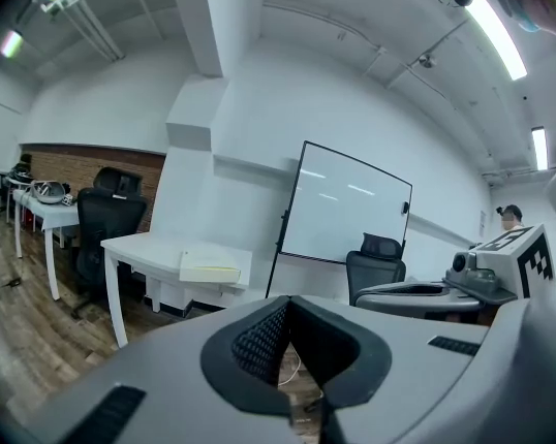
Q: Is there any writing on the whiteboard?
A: No, the whiteboard looks blank.
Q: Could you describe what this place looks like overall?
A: It is a workspace with tall white walls, a wood-look floor and long ceiling lights. There are light-coloured tables, dark office chairs and a whiteboard on a stand, with a section of brick wall at the left. A person wearing a dark cap is partly visible at the far right, and the dark gripper is in the foreground.
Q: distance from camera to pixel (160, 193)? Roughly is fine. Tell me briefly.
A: From the lens, pixel (160, 193) is about 112cm away.
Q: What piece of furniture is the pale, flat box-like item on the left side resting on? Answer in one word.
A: Table
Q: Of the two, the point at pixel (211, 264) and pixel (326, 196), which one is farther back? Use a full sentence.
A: Seen from the camera, of the point at pixel (211, 264) and pixel (326, 196) the further one is pixel (326, 196).
